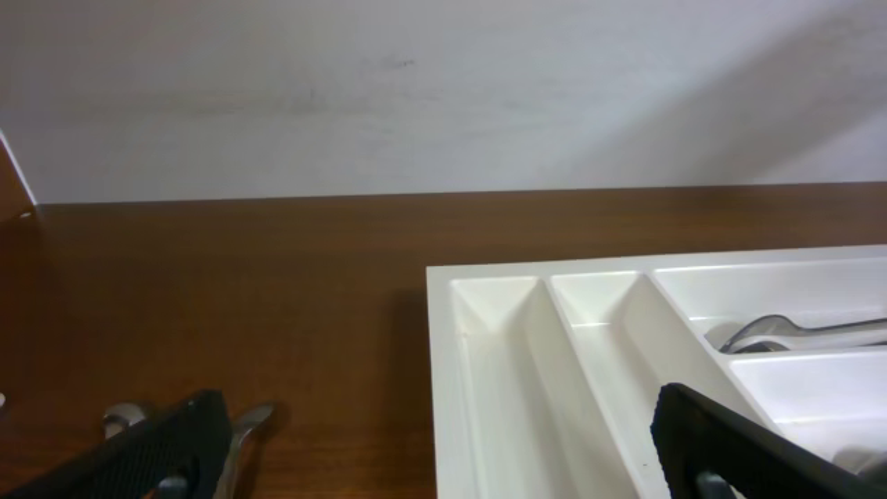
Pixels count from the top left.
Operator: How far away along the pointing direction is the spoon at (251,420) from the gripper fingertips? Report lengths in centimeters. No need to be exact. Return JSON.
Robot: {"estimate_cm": 14}
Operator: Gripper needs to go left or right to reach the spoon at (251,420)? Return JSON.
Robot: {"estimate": "left"}
